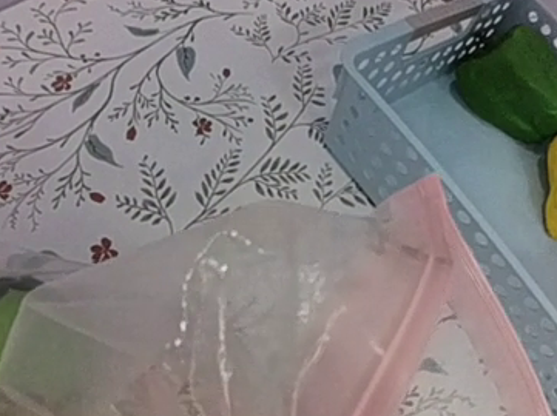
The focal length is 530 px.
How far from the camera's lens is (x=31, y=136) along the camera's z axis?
0.319 m

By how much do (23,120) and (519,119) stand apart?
0.356 meters

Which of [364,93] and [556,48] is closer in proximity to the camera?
[364,93]

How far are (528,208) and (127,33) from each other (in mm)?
329

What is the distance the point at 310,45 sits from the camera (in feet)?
1.306

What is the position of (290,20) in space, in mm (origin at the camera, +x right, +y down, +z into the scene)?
(9, -151, 407)

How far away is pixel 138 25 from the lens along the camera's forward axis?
1.234 feet

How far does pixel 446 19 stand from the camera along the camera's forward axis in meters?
0.324

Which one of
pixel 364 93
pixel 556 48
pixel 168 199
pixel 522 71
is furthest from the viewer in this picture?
pixel 556 48

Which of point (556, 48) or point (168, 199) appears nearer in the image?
point (168, 199)

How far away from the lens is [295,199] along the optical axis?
0.334 metres

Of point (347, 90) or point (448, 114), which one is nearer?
point (347, 90)

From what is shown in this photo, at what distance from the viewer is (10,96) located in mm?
329

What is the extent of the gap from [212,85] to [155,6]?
0.303 ft

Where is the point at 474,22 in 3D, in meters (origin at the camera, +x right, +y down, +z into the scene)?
(0.144, -0.140, 0.357)

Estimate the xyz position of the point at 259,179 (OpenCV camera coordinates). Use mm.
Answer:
(-12, -18, 336)

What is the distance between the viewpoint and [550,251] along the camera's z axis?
0.353 meters

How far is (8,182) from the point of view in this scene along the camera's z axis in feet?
0.991

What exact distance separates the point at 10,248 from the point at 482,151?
335mm

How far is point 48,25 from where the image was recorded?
0.363m

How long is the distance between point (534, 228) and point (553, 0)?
13.04 inches

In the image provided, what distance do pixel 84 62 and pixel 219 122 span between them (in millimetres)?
111

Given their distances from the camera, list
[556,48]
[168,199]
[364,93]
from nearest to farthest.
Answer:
[364,93] → [168,199] → [556,48]
